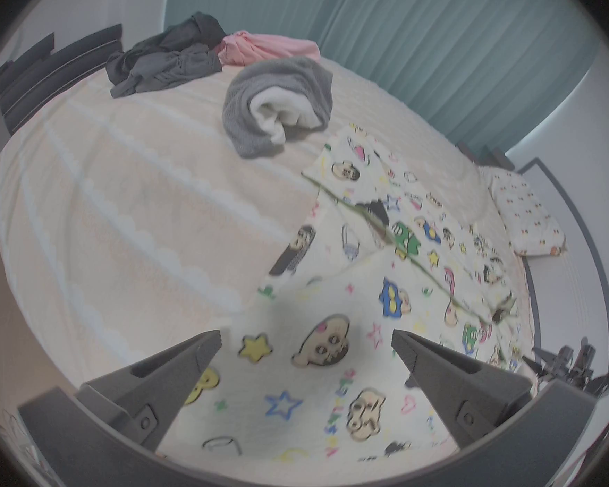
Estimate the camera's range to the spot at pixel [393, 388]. Approximately 5.2 in.
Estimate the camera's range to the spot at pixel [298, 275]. Approximately 6.0 in.
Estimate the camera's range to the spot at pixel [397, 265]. Approximately 7.5 in.
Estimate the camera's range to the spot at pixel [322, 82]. Approximately 8.7 in.
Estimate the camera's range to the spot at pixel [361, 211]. Approximately 8.1 in.
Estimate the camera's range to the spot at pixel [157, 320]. Approximately 4.0 in.
